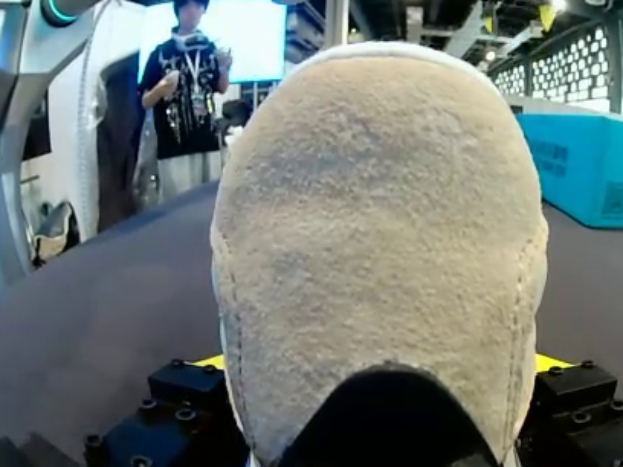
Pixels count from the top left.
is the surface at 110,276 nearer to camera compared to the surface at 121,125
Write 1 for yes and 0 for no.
1
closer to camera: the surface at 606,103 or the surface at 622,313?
The surface at 622,313
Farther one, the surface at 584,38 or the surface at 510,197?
The surface at 584,38
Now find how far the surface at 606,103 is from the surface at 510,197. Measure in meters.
7.004m
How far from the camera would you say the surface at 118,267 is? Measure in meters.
0.273m
